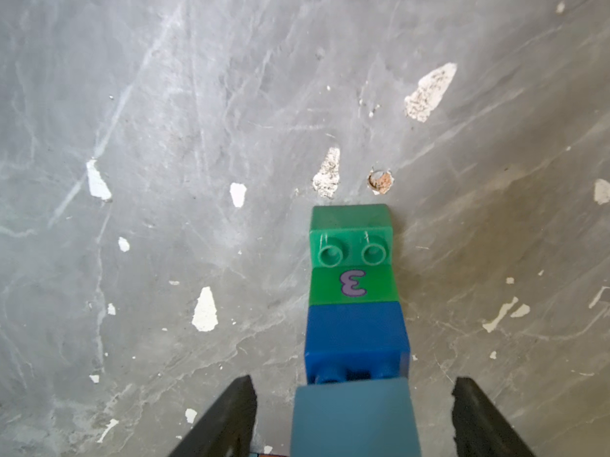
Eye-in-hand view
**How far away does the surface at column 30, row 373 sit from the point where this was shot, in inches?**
7.9 in

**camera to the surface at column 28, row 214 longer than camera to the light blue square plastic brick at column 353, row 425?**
yes

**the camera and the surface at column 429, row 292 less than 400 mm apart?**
yes

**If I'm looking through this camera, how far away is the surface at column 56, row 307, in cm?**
17.8 cm

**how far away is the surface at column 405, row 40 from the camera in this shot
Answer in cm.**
10.8 cm

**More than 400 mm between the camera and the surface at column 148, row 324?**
no

